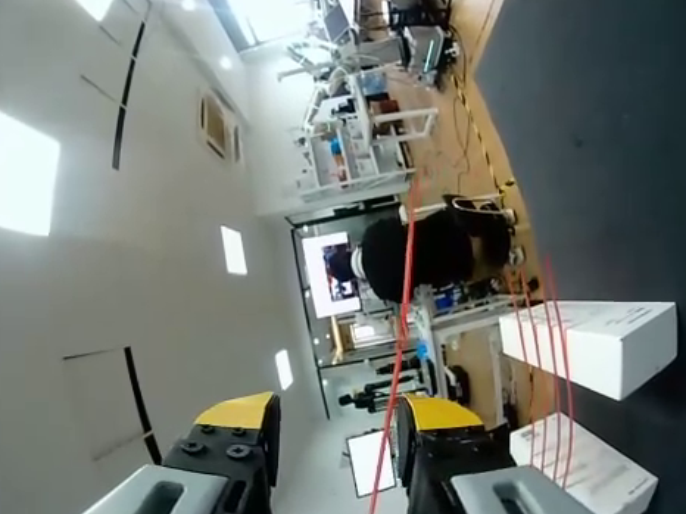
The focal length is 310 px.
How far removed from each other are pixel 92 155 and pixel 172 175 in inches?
42.49

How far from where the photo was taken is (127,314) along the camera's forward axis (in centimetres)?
169.0

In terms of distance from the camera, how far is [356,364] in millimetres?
5922

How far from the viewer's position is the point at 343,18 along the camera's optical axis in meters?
1.759

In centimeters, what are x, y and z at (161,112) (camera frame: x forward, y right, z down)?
(238.3, -174.2, -140.1)

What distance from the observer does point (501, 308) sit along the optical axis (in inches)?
79.28

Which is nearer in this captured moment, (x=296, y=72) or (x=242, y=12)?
(x=296, y=72)

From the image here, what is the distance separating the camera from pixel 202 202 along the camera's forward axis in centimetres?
311.1

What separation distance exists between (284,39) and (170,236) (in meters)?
4.785

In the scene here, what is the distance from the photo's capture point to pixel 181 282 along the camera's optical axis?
248.4 centimetres

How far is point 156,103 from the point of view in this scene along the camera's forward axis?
230.4 centimetres

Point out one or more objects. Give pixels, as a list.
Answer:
- red tape strand [404, 330]

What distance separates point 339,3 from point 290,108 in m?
3.275

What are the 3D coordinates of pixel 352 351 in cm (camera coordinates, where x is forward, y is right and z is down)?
(597.6, 19.3, 187.0)

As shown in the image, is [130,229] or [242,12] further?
[242,12]

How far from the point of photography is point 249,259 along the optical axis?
4272 millimetres

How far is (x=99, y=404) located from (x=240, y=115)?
4547 mm

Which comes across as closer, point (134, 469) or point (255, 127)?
point (134, 469)
